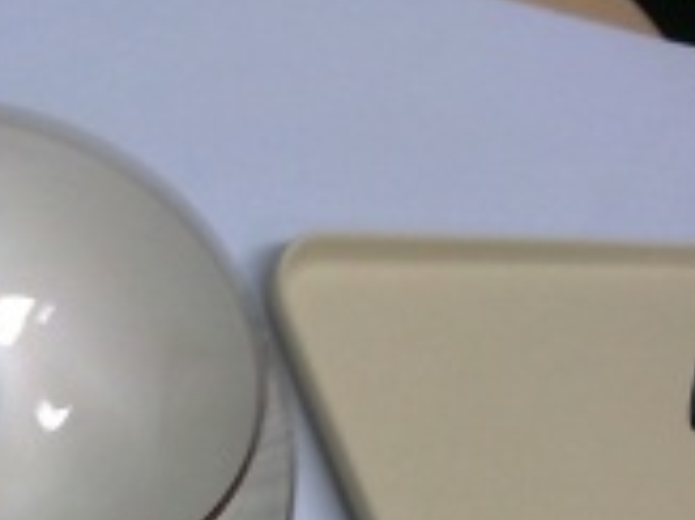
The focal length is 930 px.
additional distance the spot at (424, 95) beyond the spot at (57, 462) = 26 cm.
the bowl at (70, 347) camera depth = 23 cm.
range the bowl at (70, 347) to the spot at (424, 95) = 29 cm.
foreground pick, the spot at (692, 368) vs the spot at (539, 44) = The spot at (692, 368).
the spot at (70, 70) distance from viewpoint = 33 cm.
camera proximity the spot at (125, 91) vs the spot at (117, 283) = The spot at (117, 283).
